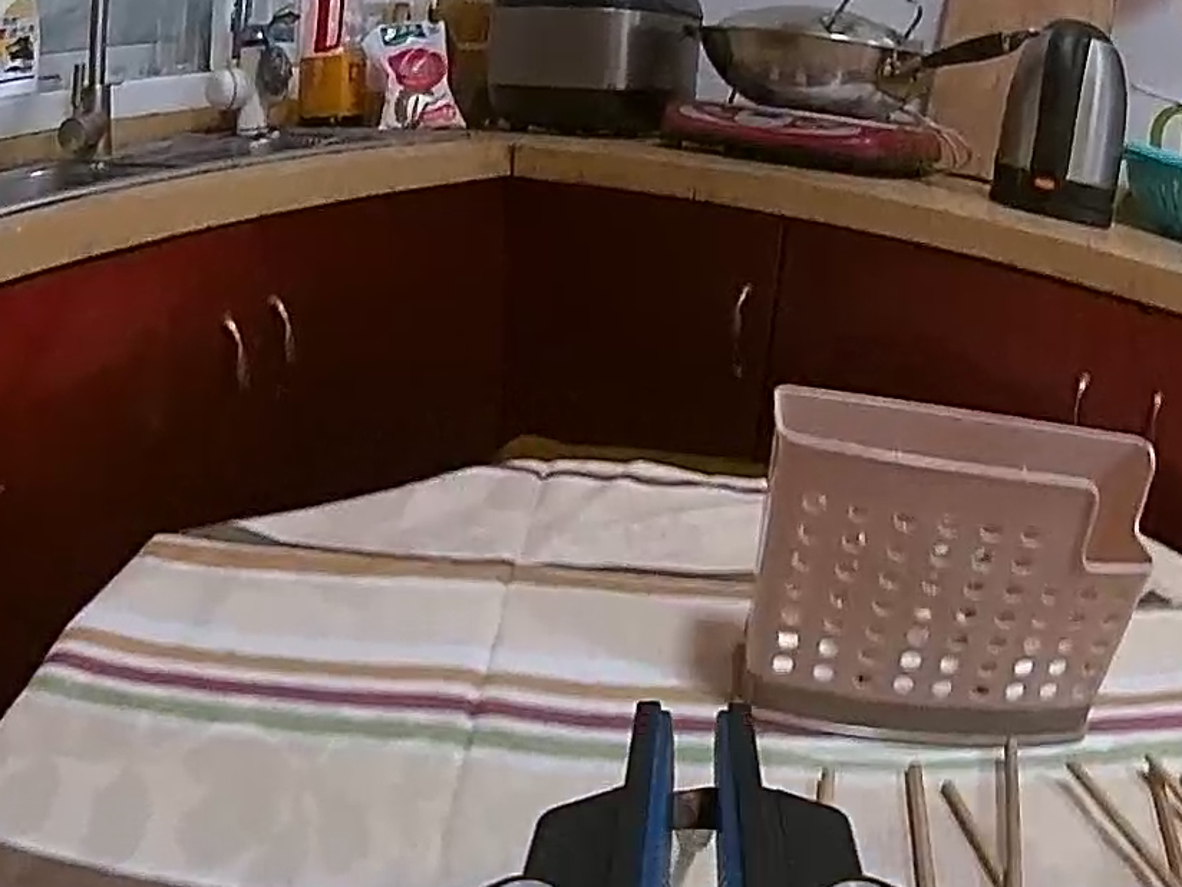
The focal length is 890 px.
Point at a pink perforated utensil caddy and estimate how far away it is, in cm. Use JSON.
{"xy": [941, 593], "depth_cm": 37.0}
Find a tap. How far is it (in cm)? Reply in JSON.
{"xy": [103, 23], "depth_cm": 80.1}
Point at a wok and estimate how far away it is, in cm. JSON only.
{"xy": [812, 55], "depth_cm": 95.8}
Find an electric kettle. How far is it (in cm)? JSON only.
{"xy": [1063, 119], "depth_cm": 82.0}
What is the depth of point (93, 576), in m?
0.628
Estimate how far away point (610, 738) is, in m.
0.395
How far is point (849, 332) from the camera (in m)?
0.878
